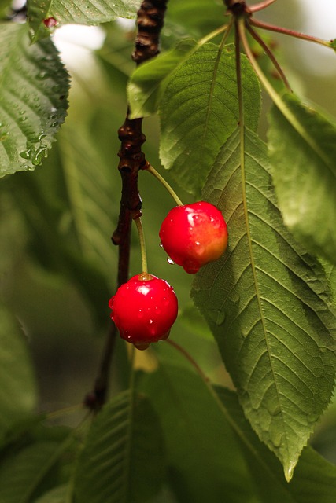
[INFO] grip width for the red cherry at (144, 310): 0.020 m
[INFO] camera range to the red cherry at (144, 310): 0.230 m
